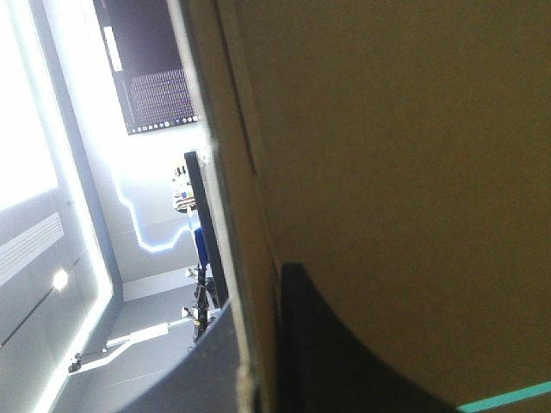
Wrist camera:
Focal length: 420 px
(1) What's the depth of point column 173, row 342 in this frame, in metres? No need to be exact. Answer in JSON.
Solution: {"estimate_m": 3.27}
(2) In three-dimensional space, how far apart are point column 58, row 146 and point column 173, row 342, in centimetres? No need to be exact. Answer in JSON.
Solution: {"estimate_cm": 169}
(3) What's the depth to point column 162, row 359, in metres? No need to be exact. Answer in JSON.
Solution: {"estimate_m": 3.15}
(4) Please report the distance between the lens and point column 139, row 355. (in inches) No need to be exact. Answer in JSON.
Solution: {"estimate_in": 125}
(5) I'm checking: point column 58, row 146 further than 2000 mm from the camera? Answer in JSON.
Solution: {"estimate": true}
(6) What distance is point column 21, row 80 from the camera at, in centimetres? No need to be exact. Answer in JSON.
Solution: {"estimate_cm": 292}
